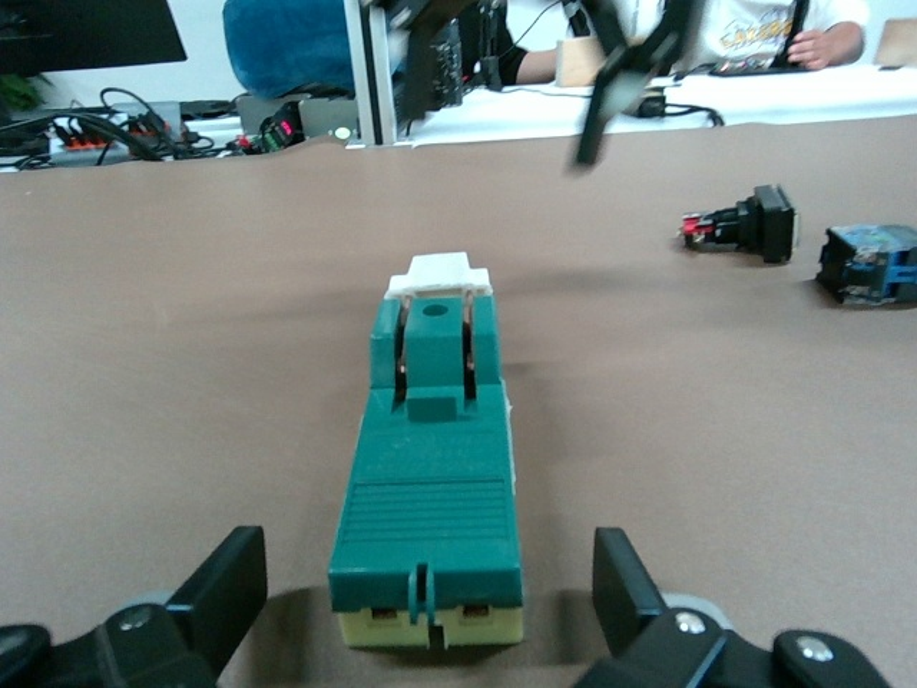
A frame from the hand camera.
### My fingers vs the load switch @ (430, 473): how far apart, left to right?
2 mm right

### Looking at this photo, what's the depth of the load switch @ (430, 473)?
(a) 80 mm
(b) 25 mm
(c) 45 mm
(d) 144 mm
(d) 144 mm

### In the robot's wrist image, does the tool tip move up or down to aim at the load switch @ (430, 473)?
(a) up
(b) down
(a) up

